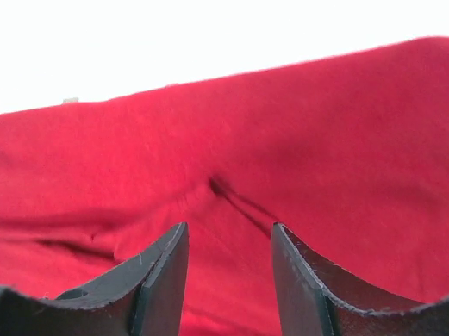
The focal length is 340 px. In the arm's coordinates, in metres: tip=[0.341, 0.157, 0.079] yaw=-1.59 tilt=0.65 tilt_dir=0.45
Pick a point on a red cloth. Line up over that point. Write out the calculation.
Red cloth: pixel (369, 149)
Going straight down, the gripper lands at: (264, 191)
Gap right in the image ≈ 0.056 m
Gap up in the image ≈ 0.030 m
Image right, in the arm's axes = (cos(yaw), sin(yaw)) = (cos(-1.59), sin(-1.59)) = (-0.019, -1.000)
Image up, in the arm's axes = (-sin(yaw), cos(yaw)) = (1.000, -0.019)
Move = gap right × image right + gap up × image up = 0.056 × (-0.019, -1.000) + 0.030 × (1.000, -0.019) = (0.029, -0.057) m
Goal = tip + move = (0.341, 0.157) + (0.029, -0.057) = (0.370, 0.100) m
Length of the move = √(0.029² + (-0.057)²) = 0.064 m
Already lined up (within 0.02 m)? 0.064 ≥ 0.02, so no
